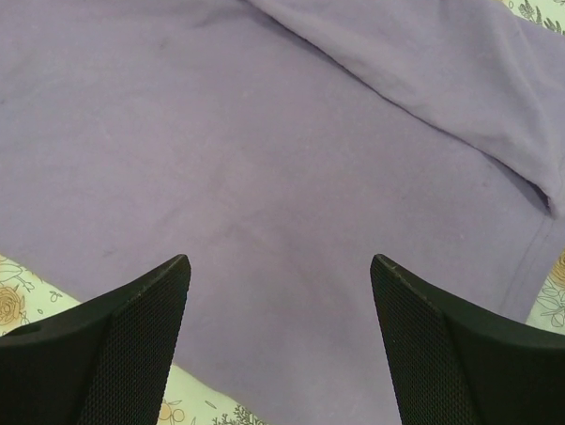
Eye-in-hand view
Query: For this image, is point [471, 25] less than 700mm away from the camera?
Result: Yes.
Query: what is distance between point [190, 319] and point [429, 105]
Result: Roughly 229mm.
Query: What is the distance between the camera and point [12, 303]?
Result: Roughly 263mm.
Query: How far is point [282, 40] away from point [12, 303]?
Result: Roughly 278mm.
Query: Tell me how far into the scene point [190, 319] sits, measured from the camera.
Result: Roughly 256mm.
Query: Guess how far point [282, 40] is from the lens.
Result: Roughly 283mm.
